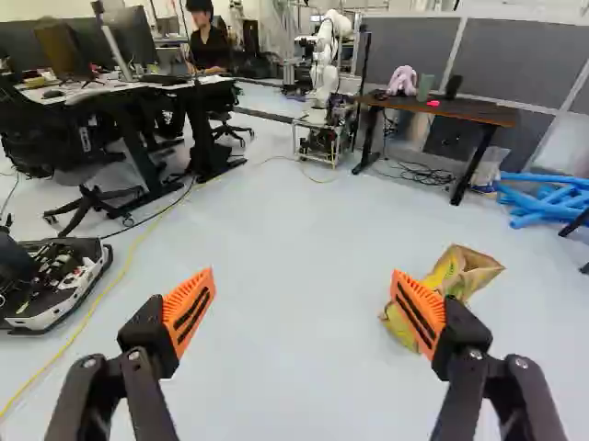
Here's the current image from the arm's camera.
Query: I need to know which of pixel (x=275, y=168) and pixel (x=237, y=36) is farther from the camera.
Result: pixel (x=237, y=36)
Query: What's the depth of pixel (x=293, y=263) in this frame? [centimetres]
Result: 128 cm
Query: At what distance from the camera does pixel (x=282, y=153) appear? [centimetres]
Result: 244 cm
Query: camera to pixel (x=207, y=373) distance pls
[centimetres]
Result: 86 cm
Query: Pixel (x=537, y=424) or pixel (x=144, y=317), farther from camera?
Result: pixel (x=144, y=317)
Query: how far between pixel (x=207, y=373) and pixel (x=293, y=263)
[centimetres]
Result: 64 cm
